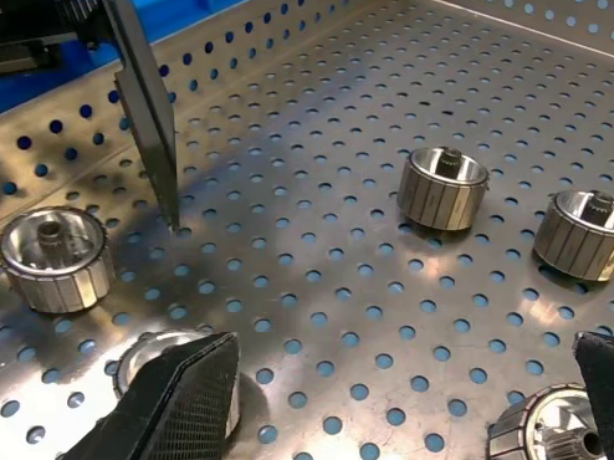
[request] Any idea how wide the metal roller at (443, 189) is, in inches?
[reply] My estimate is 1.4 in.
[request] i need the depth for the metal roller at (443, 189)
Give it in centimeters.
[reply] Estimated at 20.2 cm.
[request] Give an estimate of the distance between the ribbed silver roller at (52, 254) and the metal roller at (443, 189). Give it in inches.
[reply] My estimate is 6.0 in.
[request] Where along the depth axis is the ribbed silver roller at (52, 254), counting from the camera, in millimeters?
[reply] I'd say 181 mm.
